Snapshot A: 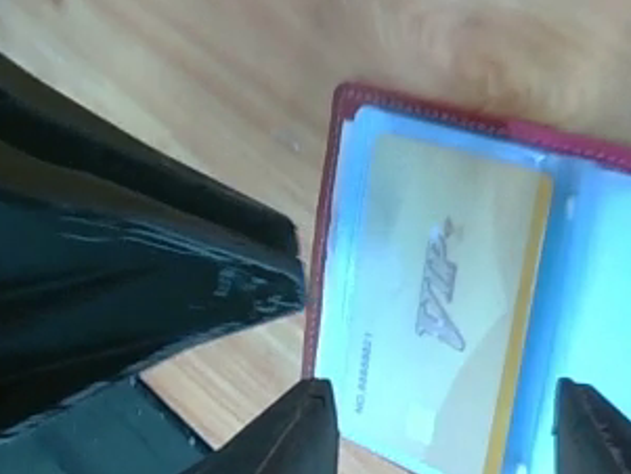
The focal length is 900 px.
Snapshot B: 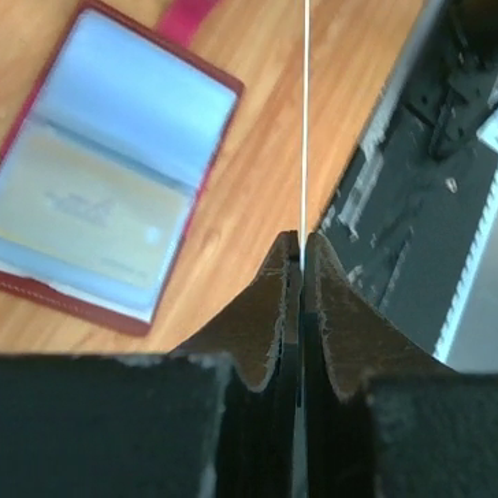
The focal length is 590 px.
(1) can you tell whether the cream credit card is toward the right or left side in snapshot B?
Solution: Left.
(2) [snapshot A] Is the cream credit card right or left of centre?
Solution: Right.
